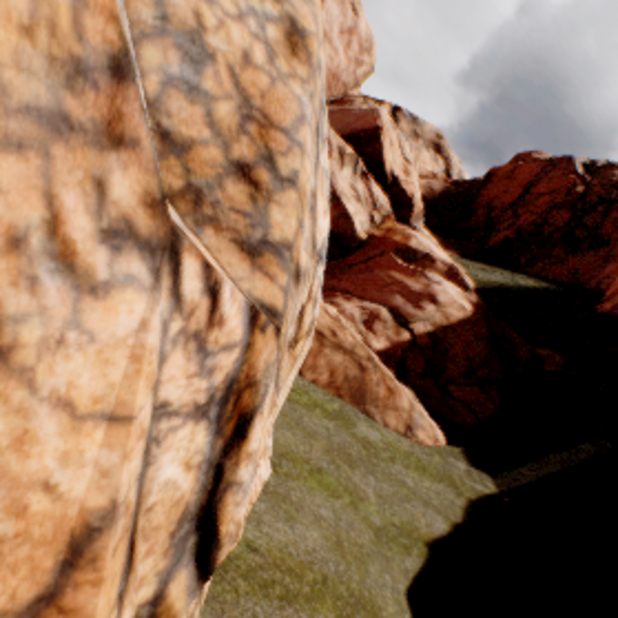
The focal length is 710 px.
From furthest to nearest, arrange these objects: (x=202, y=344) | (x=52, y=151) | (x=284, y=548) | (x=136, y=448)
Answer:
(x=284, y=548), (x=202, y=344), (x=136, y=448), (x=52, y=151)

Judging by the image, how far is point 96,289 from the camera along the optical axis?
4.07 meters

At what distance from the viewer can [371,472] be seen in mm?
14497

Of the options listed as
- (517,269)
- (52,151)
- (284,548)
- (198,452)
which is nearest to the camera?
(52,151)

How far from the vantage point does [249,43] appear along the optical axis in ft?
21.7

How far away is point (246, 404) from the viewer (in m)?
5.96

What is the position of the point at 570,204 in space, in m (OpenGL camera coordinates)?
(17.56, 6.77, -48.96)

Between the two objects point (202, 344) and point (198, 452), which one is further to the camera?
point (198, 452)

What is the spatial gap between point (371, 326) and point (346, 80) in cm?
6289

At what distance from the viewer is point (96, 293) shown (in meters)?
4.07

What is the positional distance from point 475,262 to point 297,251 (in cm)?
3815

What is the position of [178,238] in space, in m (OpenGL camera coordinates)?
(-0.85, 0.44, -4.63)

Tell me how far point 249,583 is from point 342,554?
237 centimetres

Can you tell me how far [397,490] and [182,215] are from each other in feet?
33.8

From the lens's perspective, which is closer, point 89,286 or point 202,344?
point 89,286

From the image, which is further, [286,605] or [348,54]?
[348,54]

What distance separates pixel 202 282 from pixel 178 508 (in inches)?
72.9

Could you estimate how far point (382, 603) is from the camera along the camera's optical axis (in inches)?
419

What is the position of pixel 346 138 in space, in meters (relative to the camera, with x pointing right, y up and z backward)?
(1.49, 6.76, -29.69)

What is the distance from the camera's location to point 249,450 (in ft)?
20.1

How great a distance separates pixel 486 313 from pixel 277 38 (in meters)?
18.8

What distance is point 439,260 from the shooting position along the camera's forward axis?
26505 millimetres

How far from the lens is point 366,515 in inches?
507
